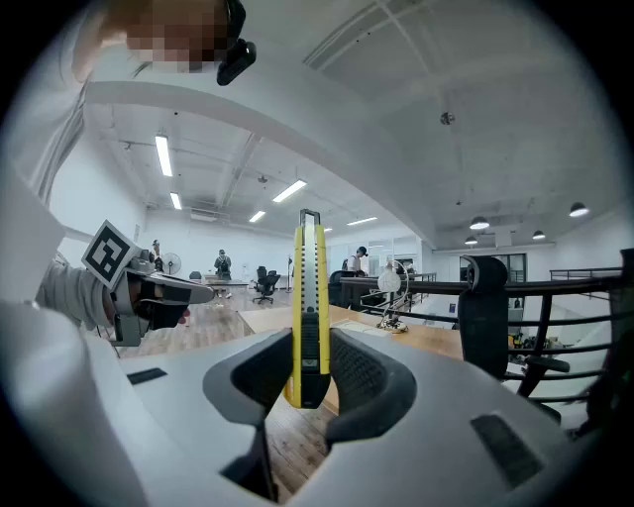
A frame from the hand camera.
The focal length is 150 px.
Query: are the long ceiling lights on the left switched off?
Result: no, they're lit up.
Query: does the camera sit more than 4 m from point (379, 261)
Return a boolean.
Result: True
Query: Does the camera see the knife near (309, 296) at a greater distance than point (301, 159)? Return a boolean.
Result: False
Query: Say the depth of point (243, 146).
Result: Approx. 2.39 m.
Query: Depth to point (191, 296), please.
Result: Approx. 0.18 m.
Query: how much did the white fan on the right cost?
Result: i can't tell what the fan cost from a photo.
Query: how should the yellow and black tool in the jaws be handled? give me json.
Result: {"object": "yellow and black tool", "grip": "hold it firmly by the body", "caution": "keep clear of the tip in case a blade is out", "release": "lay it flat on a surface before opening the jaws"}
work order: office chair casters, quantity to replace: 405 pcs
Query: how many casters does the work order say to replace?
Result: the work order says to replace 405 pcs.
